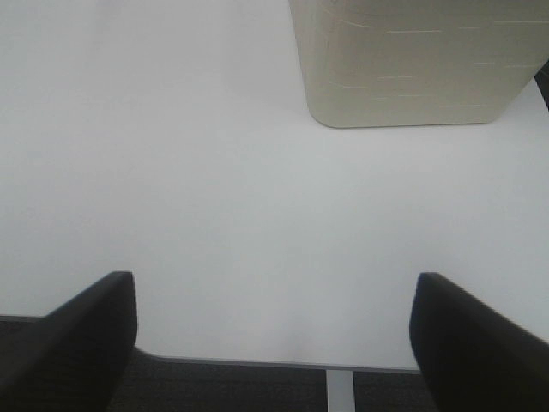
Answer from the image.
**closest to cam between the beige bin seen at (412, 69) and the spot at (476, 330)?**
spot at (476, 330)

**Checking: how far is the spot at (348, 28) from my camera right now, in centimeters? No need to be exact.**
33

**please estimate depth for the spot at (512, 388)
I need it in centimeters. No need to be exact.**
8

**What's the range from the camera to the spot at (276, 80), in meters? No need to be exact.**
0.49

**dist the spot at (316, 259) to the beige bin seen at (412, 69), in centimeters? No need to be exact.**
18

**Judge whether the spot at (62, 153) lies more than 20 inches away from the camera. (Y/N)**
N.

